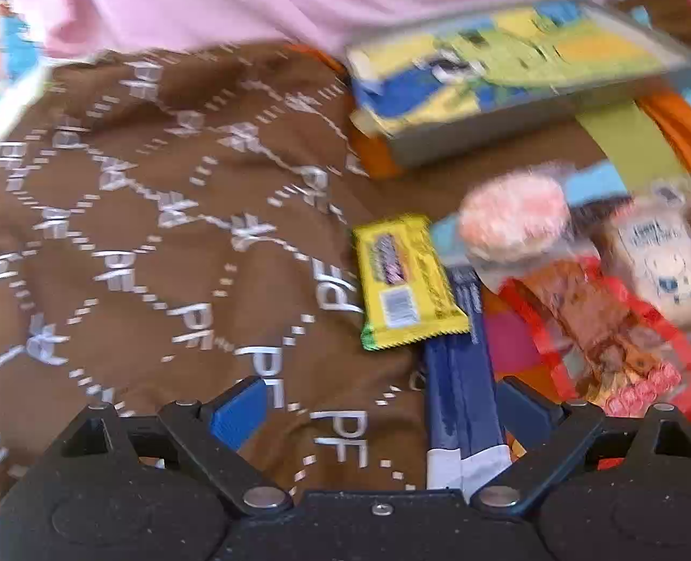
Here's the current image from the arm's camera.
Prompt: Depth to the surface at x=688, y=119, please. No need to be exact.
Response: Approximately 24 centimetres.

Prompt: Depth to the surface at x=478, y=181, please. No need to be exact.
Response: Approximately 29 centimetres.

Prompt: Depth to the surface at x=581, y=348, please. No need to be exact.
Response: Approximately 17 centimetres.

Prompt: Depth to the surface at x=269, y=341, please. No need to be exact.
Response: Approximately 21 centimetres.

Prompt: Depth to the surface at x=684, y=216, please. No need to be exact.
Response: Approximately 20 centimetres.

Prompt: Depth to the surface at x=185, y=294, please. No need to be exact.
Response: Approximately 24 centimetres.

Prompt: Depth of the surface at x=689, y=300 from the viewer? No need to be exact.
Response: I'd estimate 17 centimetres.

